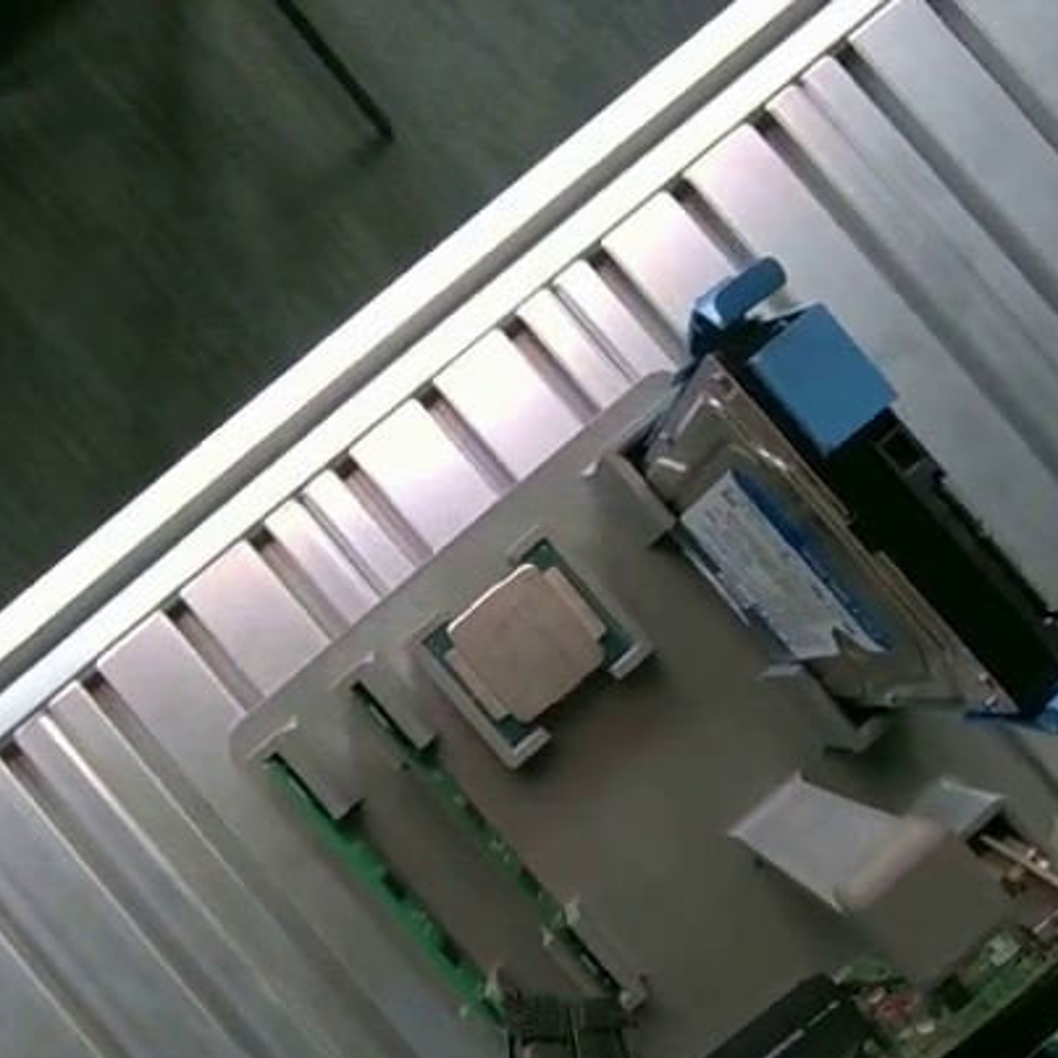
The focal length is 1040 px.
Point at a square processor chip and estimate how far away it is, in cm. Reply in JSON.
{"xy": [534, 644], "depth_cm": 35.0}
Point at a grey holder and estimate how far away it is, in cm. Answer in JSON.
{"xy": [702, 775], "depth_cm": 36.3}
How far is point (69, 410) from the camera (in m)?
1.222
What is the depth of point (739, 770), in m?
0.363
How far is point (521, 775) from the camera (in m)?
0.362
